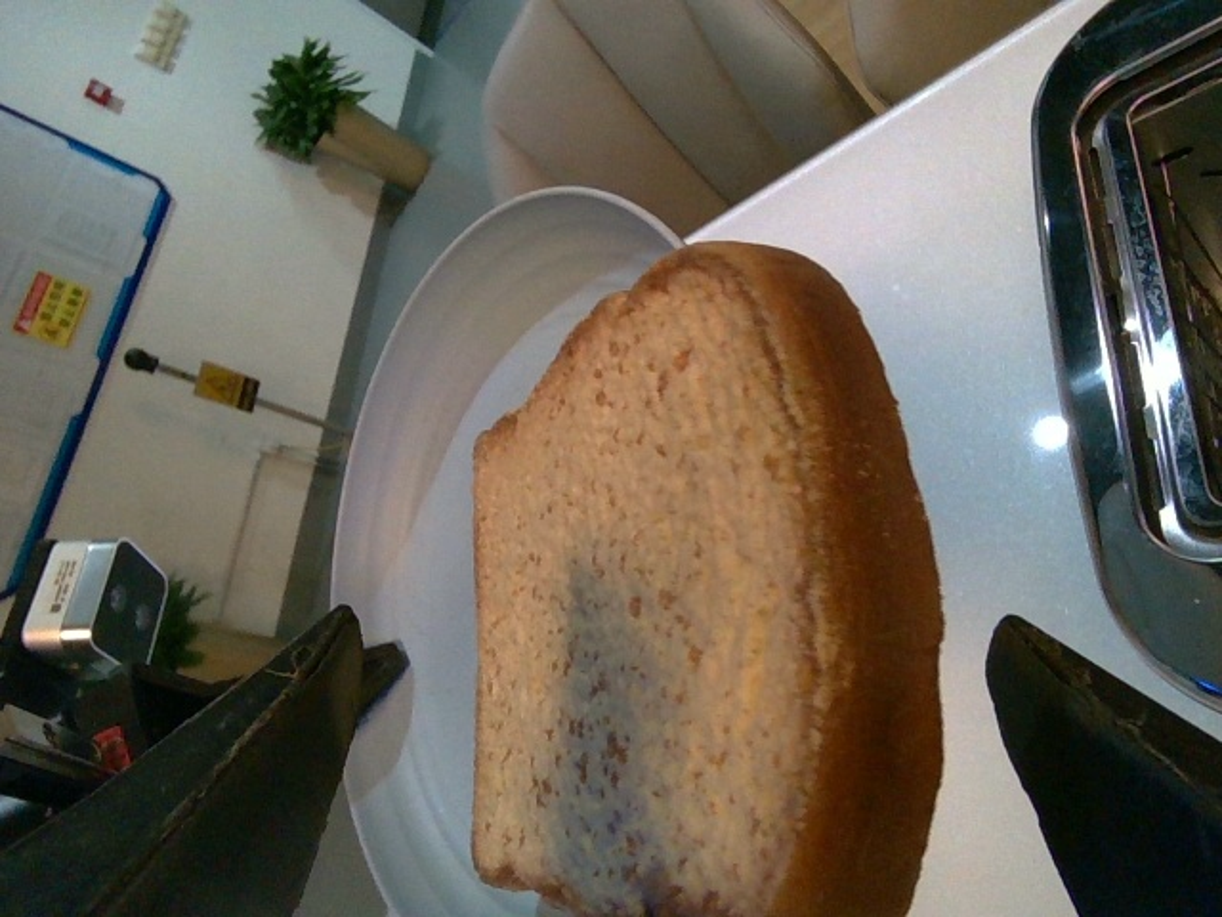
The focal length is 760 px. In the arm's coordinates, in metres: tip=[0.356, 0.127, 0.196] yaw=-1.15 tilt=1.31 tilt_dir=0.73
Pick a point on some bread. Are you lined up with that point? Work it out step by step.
Bread: at (688, 614)
Going straight down, the gripper lands at: (686, 644)
Error right in the picture ≈ 0.001 m
Error up in the picture ≈ 0.004 m
Picture right, in the arm's axes = (cos(yaw), sin(yaw)) = (cos(-1.15), sin(-1.15)) = (0.408, -0.913)
Picture up, in the arm's axes = (-sin(yaw), cos(yaw)) = (0.913, 0.408)
Move = error right * picture right + error up * picture up = 0.001 * (0.408, -0.913) + 0.004 * (0.913, 0.408) = (0.004, 0.001) m
Target = tip + move = (0.356, 0.127) + (0.004, 0.001) = (0.360, 0.128) m
Length of the move = sqrt(0.004^2 + 0.001^2) = 0.004 m
Lined up (within 0.02 m)? 0.004 < 0.02, so yes
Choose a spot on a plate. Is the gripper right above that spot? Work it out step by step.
Plate: at (422, 497)
Going straight down, the gripper lands at: (686, 644)
Error right in the picture ≈ -0.157 m
Error up in the picture ≈ 0.119 m
Picture right, in the arm's axes = (cos(yaw), sin(yaw)) = (cos(-1.15), sin(-1.15)) = (0.408, -0.913)
Picture up, in the arm's axes = (-sin(yaw), cos(yaw)) = (0.913, 0.408)
Move = error right * picture right + error up * picture up = -0.157 * (0.408, -0.913) + 0.119 * (0.913, 0.408) = (0.045, 0.192) m
Target = tip + move = (0.356, 0.127) + (0.045, 0.192) = (0.401, 0.319) m
Length of the move = sqrt(0.045^2 + 0.192^2) = 0.197 m
Lined up (within 0.02 m)? 0.197 >= 0.02, so no
